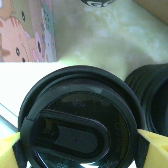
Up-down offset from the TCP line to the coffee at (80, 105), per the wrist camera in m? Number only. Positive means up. +0.027
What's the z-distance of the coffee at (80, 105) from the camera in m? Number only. 0.080
